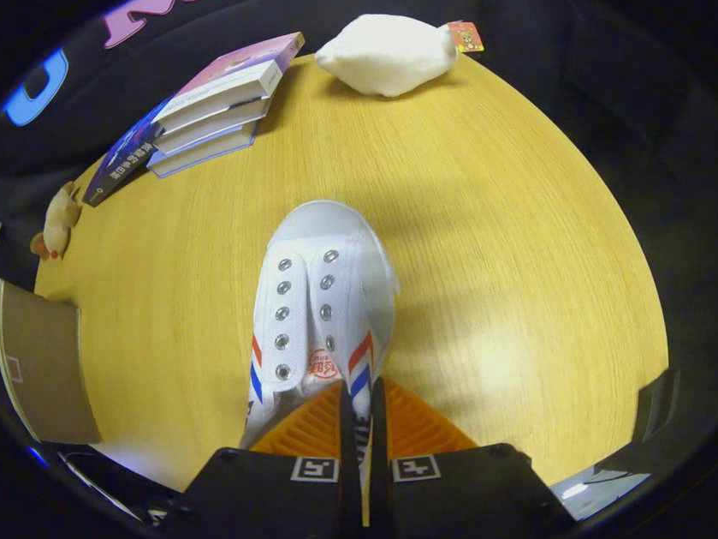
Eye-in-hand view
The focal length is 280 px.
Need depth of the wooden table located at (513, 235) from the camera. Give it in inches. 7.6 inches
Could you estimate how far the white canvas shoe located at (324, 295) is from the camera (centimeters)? 14.6 centimeters
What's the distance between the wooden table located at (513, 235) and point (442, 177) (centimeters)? 8.4 centimeters
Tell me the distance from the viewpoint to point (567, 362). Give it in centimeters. 14.7 centimeters
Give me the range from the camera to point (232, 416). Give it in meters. 0.181 meters
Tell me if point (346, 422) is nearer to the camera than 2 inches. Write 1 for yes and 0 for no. 0
